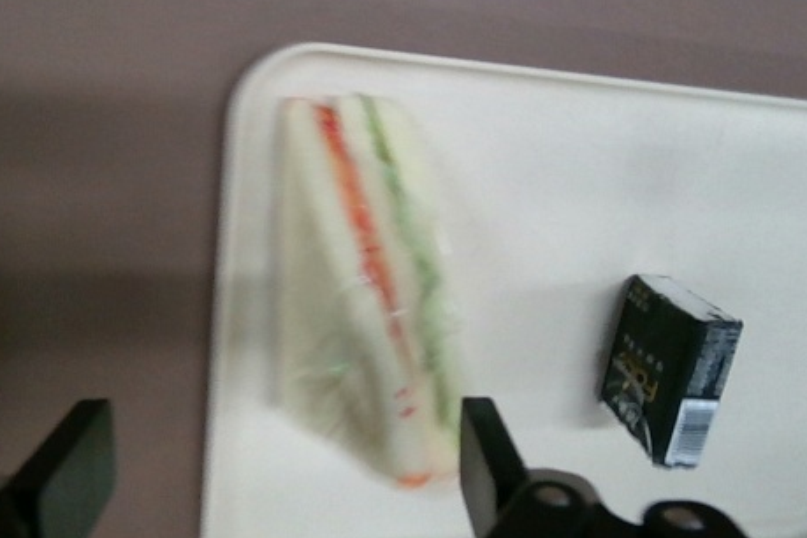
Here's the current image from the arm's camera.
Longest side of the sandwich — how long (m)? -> Around 0.146 metres.
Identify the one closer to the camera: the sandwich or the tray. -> The sandwich.
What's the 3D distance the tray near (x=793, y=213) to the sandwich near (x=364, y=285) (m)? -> Around 0.244 metres.
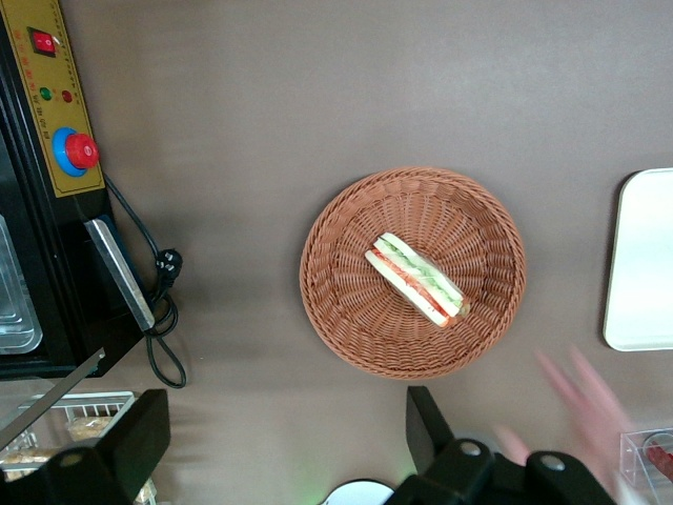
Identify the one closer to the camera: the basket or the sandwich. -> The sandwich.
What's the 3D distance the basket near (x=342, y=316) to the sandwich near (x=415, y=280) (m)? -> Around 0.147 metres.
